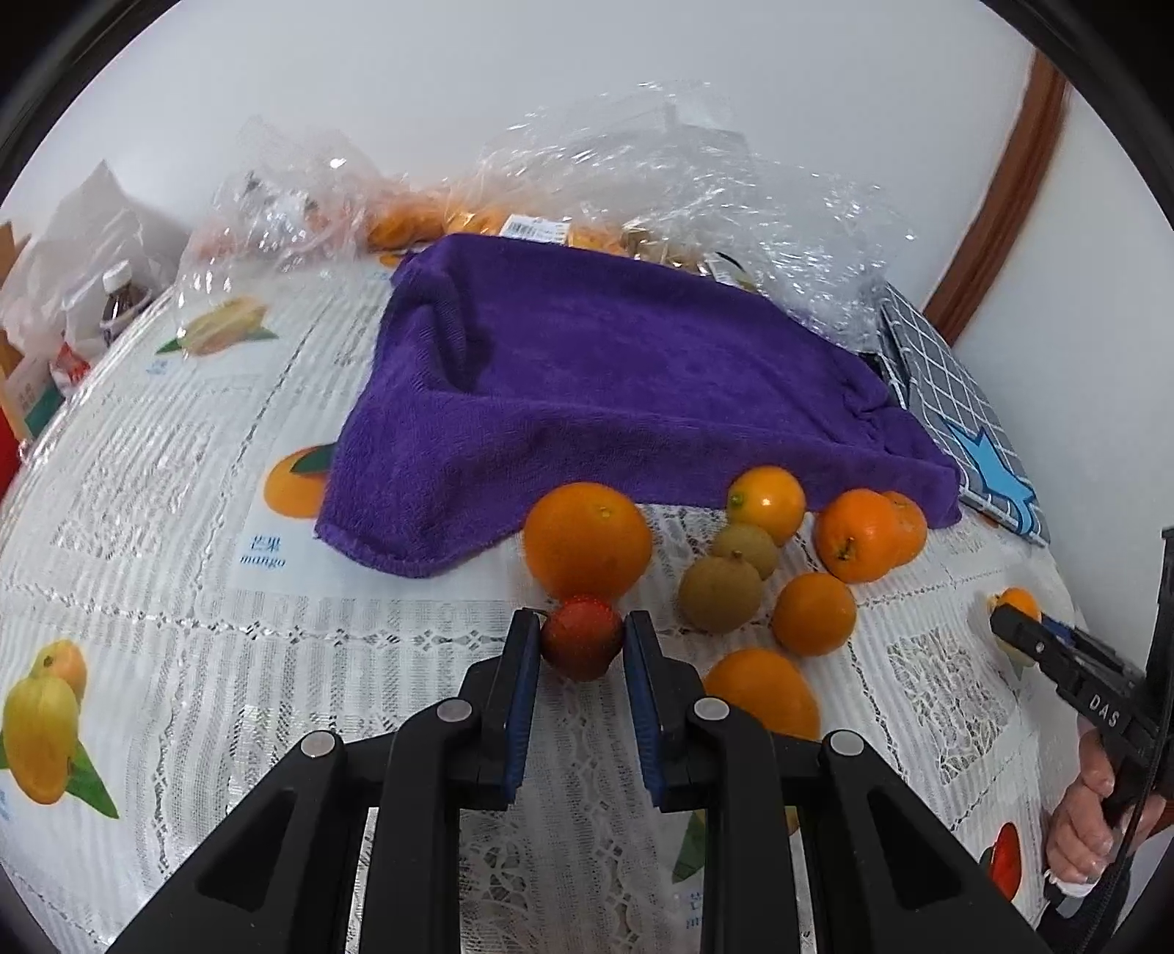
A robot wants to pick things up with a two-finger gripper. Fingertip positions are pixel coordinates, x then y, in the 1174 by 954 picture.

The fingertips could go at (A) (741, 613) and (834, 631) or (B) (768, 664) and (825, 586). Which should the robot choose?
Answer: B

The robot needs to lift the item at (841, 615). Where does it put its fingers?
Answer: [[762, 675], [813, 567]]

